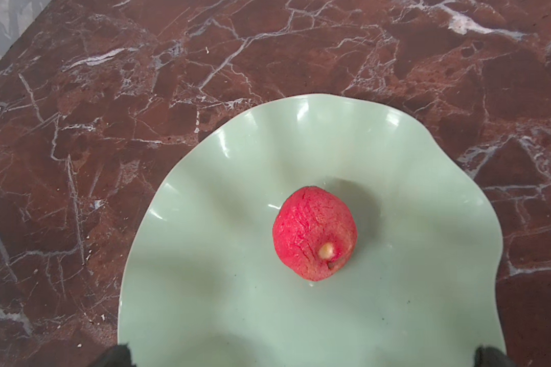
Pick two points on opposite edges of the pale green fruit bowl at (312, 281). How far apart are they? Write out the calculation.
Real span ≈ 21.3 cm
Opposite edges: (123, 281), (494, 281)
Span in pixels = 494 - 123 = 371 px
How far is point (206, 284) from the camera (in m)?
0.254
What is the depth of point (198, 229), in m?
0.261
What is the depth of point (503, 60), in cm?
29.7
